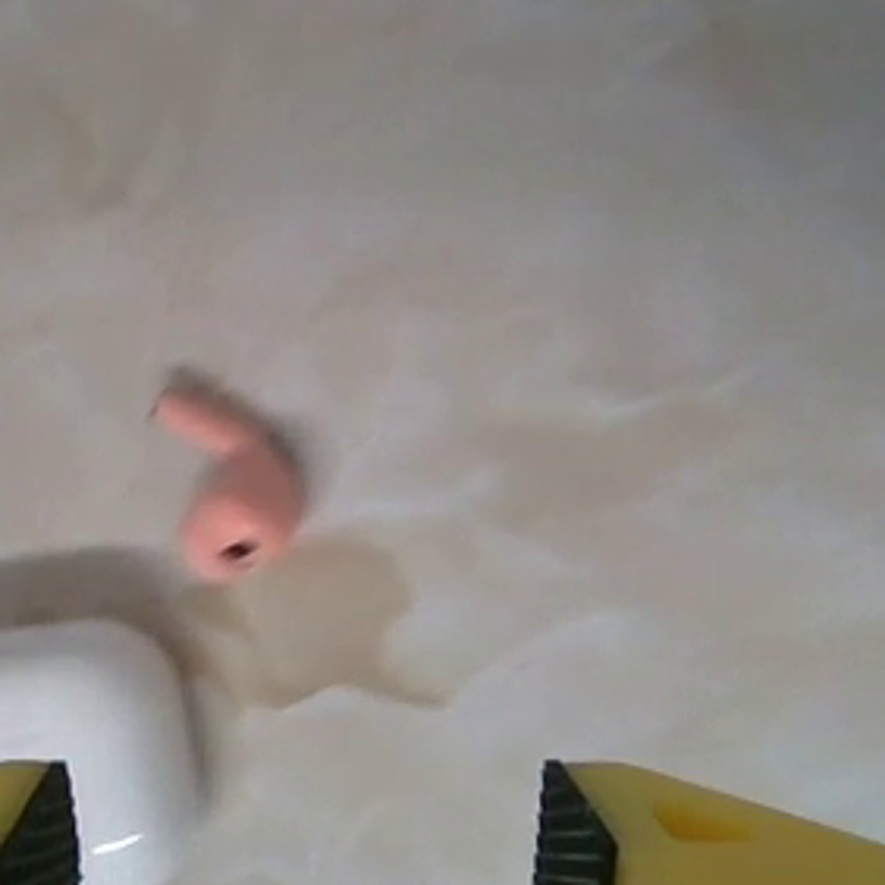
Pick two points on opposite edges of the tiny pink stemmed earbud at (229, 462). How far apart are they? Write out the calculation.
True size ≈ 2.8 cm
Opposite edges: (218, 401), (251, 570)
Size in the image = √((251 − 218)² + (570 − 401)²) = 172 px
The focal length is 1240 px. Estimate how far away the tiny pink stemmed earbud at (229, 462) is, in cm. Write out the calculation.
Depth = focal length × true size ÷ size in the image = 1240 × 2.8 ÷ 172 = 20.2 cm
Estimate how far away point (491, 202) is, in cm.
17.5
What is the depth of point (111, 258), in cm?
20.7
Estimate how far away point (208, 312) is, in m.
0.198
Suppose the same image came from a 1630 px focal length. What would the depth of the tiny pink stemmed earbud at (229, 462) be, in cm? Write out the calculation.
Depth = focal length × true size ÷ size in the image = 1630 × 2.8 ÷ 172 = 26.5 cm
